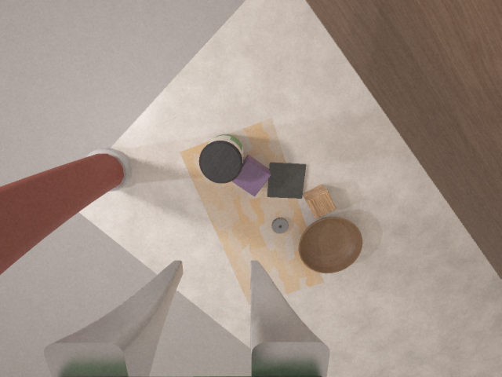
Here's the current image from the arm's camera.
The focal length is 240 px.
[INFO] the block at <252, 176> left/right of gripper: Right
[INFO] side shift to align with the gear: 0.088m to the right
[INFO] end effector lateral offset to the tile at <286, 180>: 0.101m to the right
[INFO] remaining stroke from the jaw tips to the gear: 0.378m
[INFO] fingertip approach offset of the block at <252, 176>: 0.330m
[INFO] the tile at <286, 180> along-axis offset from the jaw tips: 0.379m
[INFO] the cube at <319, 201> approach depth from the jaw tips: 0.340m
